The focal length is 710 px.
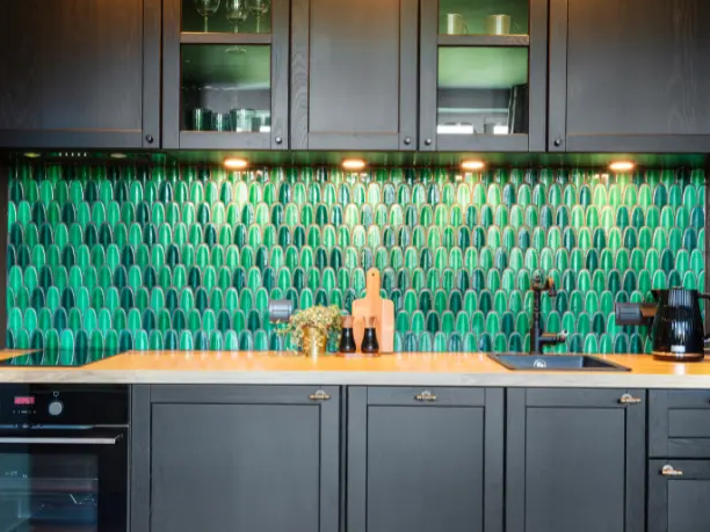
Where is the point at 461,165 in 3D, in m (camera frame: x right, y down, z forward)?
(0.42, -0.40, 2.83)

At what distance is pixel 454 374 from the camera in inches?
90.5

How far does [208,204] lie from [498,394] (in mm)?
1387

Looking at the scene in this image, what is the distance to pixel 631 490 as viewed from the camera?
2287 millimetres

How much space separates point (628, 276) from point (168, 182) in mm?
1900

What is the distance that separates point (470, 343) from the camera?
287 cm

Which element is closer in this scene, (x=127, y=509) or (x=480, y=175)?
(x=127, y=509)

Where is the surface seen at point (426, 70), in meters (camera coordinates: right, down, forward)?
(0.25, -0.69, 2.50)

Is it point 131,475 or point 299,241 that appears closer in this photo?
point 131,475

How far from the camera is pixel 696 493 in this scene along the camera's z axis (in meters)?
2.28

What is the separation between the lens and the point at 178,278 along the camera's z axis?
9.45 ft

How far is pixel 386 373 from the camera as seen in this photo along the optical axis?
2.31 m

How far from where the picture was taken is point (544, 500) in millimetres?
2293

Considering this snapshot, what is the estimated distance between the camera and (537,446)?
2.30 meters

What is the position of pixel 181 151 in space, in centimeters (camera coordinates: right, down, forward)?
(-62, -41, 253)

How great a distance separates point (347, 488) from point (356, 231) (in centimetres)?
104

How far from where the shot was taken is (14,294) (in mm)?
2876

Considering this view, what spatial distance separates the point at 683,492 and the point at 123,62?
93.6 inches

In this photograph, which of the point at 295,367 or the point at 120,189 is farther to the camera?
the point at 120,189

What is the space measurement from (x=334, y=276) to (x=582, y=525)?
1.28 m

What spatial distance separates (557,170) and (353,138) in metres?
0.92
